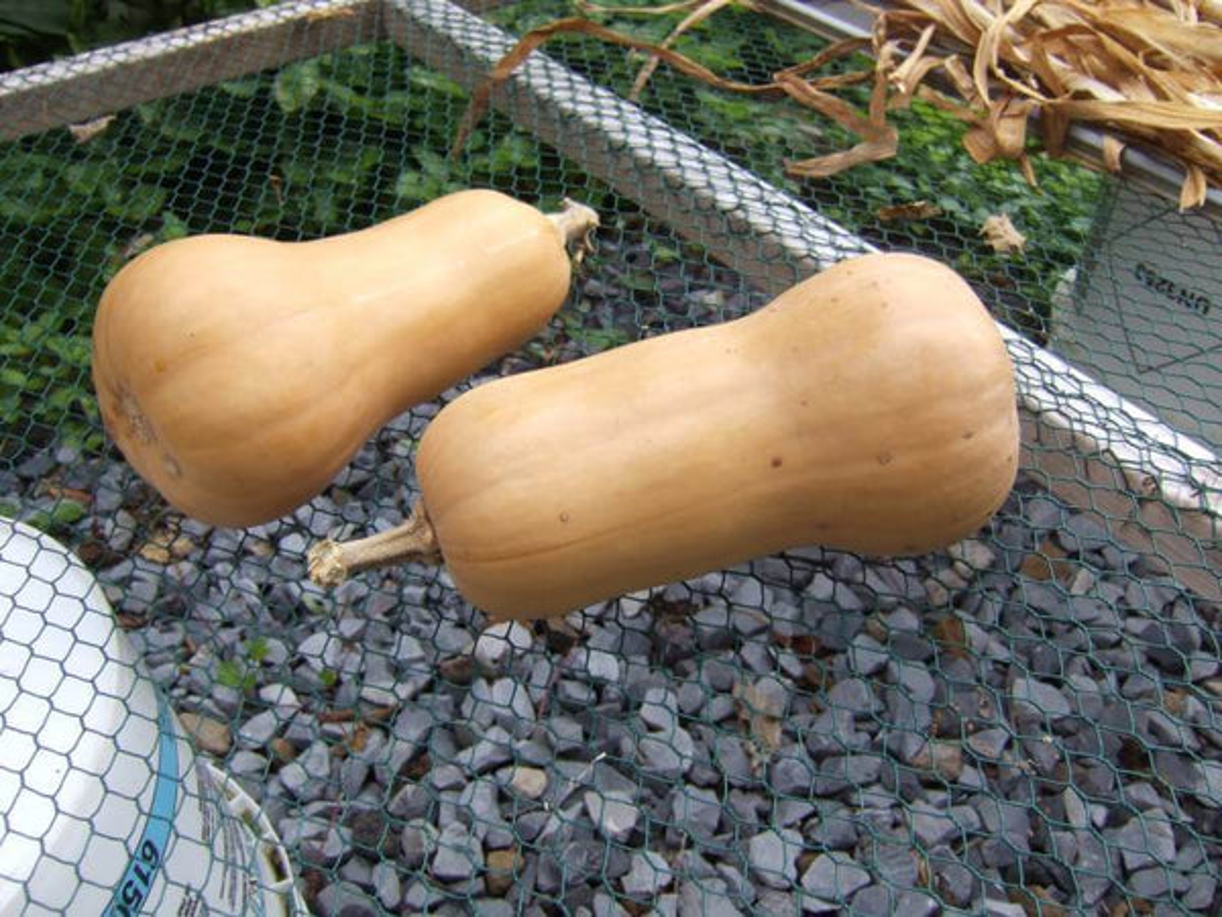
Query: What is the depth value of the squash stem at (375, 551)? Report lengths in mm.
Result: about 719 mm
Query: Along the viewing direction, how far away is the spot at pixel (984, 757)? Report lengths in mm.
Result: about 859 mm
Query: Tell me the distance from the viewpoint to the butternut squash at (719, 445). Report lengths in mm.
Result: about 709 mm
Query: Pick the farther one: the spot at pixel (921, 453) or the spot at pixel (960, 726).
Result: the spot at pixel (960, 726)
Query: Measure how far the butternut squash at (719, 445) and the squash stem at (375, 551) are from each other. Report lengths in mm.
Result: about 153 mm
